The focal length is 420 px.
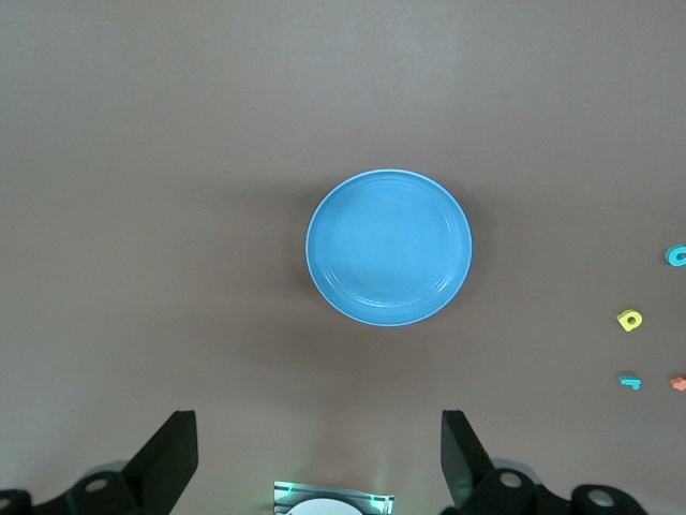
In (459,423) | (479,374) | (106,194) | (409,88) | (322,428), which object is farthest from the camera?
(322,428)

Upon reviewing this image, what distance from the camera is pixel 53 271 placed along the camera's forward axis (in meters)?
0.56

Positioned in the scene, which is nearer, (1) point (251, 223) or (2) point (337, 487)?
(1) point (251, 223)

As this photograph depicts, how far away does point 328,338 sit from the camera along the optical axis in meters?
0.57

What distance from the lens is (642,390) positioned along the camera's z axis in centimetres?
57.1

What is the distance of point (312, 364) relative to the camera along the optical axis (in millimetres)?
587

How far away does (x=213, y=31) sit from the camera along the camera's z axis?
1.463 feet

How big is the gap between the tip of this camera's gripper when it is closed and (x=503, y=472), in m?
0.08

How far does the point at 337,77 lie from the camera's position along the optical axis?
1.492 feet

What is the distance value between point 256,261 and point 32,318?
0.35 m

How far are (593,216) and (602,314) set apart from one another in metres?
0.14

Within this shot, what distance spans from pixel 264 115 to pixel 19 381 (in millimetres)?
561

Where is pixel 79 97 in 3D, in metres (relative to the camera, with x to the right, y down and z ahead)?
(-0.310, -0.192, 0.479)

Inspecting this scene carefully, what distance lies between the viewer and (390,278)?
52.9 centimetres

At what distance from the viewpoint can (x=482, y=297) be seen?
0.54 meters

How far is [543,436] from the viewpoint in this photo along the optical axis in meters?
0.61

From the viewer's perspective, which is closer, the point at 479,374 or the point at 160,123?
the point at 160,123

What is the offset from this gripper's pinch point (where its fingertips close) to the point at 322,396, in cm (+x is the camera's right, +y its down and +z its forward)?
(-2.5, 13.4, 44.2)

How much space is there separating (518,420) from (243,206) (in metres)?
0.49

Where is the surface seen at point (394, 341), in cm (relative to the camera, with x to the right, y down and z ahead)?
(6.6, 10.8, 56.6)

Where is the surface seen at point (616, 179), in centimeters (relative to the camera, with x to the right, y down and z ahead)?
(31.1, -9.5, 47.4)

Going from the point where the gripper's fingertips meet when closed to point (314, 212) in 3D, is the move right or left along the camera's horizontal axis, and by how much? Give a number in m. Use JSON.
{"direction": "left", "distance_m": 0.026}

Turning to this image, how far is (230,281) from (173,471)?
433 mm

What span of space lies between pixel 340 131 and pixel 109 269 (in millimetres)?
359

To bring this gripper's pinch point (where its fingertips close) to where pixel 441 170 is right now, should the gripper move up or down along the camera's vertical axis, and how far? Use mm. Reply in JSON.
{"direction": "up", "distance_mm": 169}

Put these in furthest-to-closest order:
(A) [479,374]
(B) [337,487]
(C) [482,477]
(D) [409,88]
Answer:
(B) [337,487] > (A) [479,374] > (D) [409,88] > (C) [482,477]

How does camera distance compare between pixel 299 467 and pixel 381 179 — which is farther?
pixel 299 467
